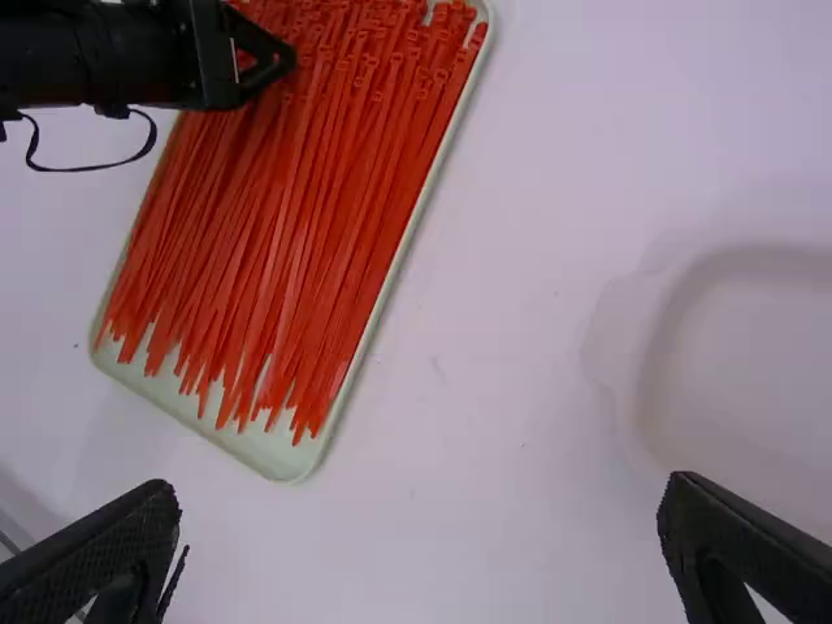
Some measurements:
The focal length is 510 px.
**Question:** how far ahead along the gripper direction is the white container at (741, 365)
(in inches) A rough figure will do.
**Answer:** 6

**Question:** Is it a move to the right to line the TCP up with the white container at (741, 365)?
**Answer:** Yes.

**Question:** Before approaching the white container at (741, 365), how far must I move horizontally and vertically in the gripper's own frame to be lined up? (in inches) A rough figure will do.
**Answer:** 7 to the right and 3 down

